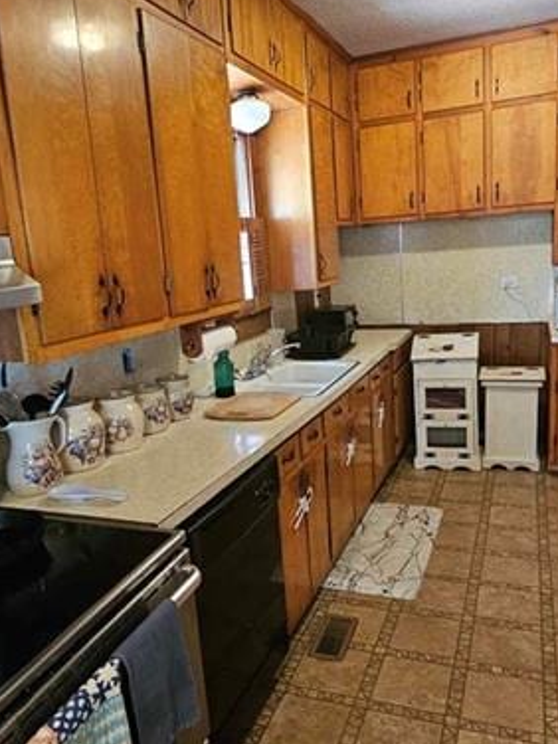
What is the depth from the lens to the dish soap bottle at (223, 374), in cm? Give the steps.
Edge pixels: (223, 349), (224, 399)
Real span across the view ≈ 22.8 cm
Apparent span = √((224 - 223)² + (399 - 349)²) = 50 px
Focal length ≈ 610 px
Depth = focal length × real span / apparent span = 610 × 22.8 / 50 = 278.2 cm
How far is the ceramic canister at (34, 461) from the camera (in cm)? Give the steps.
Edge pixels: (34, 419), (34, 493)
Real span across the view ≈ 20.4 cm
Apparent span = 493 - 419 = 74 px
Depth = focal length × real span / apparent span = 610 × 20.4 / 74 = 168.2 cm
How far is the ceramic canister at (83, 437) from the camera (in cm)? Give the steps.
Edge pixels: (83, 402), (83, 470)
Real span across the view ≈ 20.7 cm
Apparent span = 470 - 402 = 68 px
Depth = focal length × real span / apparent span = 610 × 20.7 / 68 = 185.7 cm
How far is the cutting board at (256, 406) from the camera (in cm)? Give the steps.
Edge pixels: (204, 410), (294, 403)
Real span across the view ≈ 36.8 cm
Apparent span = √((294 - 204)² + (410 - 403)²) = 90 px
Depth = focal length × real span / apparent span = 610 × 36.8 / 90 = 249.4 cm
